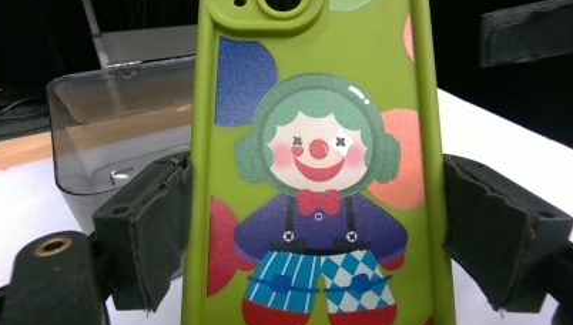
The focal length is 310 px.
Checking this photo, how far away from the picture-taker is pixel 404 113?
0.088 metres

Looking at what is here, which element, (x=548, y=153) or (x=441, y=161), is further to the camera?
(x=548, y=153)

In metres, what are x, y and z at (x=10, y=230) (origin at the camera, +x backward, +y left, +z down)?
(-0.249, 0.225, 0.055)

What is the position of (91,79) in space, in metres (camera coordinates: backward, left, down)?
(-0.271, 0.172, -0.074)

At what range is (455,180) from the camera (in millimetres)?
79

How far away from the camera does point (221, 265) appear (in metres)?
0.080

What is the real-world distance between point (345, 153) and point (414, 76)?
3.1cm

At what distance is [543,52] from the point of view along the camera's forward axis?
14.5 centimetres

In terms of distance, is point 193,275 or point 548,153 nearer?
point 193,275

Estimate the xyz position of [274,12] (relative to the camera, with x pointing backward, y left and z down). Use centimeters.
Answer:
(-8.9, 0.4, -4.3)

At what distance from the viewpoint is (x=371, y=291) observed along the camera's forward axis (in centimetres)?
7.9

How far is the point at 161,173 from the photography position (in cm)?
7.5

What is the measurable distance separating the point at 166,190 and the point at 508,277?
74mm

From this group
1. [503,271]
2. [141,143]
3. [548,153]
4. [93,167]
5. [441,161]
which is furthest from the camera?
[548,153]

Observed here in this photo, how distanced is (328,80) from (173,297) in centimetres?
19.4

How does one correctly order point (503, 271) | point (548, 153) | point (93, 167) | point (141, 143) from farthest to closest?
point (548, 153)
point (141, 143)
point (93, 167)
point (503, 271)

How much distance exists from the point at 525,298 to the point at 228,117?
0.261 ft

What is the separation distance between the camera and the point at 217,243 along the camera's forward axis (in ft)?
0.266

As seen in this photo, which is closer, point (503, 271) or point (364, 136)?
point (503, 271)

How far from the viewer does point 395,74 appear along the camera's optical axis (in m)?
0.090

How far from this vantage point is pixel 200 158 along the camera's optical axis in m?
0.083

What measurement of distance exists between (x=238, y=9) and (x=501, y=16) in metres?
0.125
